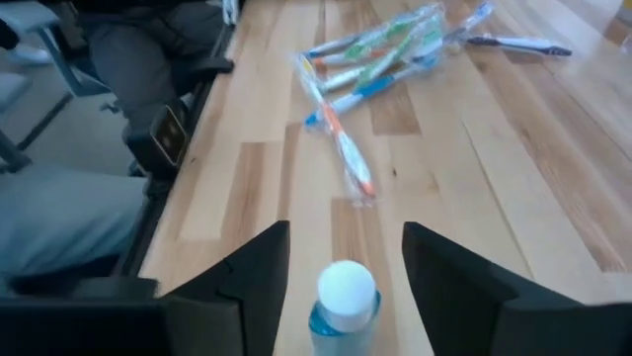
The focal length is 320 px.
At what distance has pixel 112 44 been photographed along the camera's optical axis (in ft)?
3.18

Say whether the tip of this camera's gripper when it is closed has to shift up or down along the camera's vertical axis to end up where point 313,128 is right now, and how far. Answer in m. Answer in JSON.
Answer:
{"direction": "up", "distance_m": 0.071}

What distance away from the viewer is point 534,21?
445 millimetres

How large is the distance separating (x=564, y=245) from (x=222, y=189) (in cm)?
26.6

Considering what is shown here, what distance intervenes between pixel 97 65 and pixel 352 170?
3.549ft

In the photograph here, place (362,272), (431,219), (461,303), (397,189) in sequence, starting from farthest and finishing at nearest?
(397,189) → (431,219) → (362,272) → (461,303)

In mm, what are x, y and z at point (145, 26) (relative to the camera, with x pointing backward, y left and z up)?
(-1039, 555, 499)

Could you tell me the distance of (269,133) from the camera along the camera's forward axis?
12.93 inches

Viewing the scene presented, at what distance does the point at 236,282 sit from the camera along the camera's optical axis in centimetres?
6.5

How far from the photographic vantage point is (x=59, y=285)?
1.869ft

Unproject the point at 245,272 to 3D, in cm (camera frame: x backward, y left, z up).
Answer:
(-7.0, 1.5, -2.0)

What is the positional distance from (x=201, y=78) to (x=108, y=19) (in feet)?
2.84

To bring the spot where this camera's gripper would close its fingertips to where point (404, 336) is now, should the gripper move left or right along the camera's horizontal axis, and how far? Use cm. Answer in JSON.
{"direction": "right", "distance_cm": 4.3}

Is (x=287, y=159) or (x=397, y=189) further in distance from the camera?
(x=287, y=159)

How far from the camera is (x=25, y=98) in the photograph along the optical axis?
200.1 cm

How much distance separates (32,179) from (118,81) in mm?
470

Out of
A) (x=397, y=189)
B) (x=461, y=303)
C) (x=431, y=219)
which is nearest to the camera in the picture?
(x=461, y=303)

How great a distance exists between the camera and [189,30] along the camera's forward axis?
108.9 cm

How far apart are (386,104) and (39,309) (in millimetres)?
341

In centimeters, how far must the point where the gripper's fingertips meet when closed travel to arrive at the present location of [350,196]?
15.9

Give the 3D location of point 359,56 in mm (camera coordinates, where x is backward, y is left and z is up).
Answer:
(-391, -54, 149)

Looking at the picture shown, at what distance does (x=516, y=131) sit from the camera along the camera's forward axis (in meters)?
0.30

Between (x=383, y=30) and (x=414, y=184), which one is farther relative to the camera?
(x=383, y=30)

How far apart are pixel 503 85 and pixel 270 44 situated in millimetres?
305

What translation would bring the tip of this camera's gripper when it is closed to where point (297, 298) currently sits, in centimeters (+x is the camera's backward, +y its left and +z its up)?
(-10.5, 2.3, -6.1)

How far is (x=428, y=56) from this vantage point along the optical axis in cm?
36.8

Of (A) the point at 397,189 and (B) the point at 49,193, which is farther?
(B) the point at 49,193
